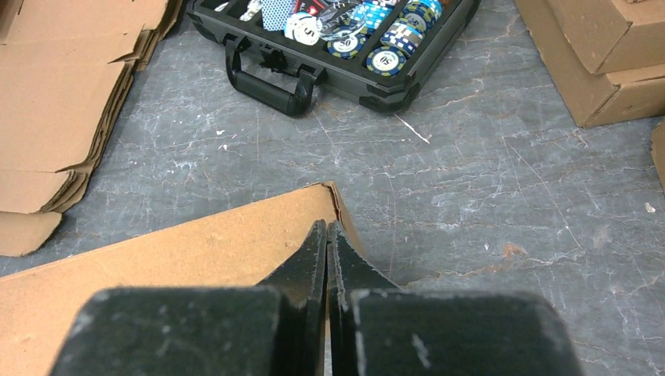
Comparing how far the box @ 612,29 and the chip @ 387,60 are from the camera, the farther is the chip.
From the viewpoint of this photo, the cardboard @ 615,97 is 292 millimeters away.
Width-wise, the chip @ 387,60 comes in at 39 millimeters.
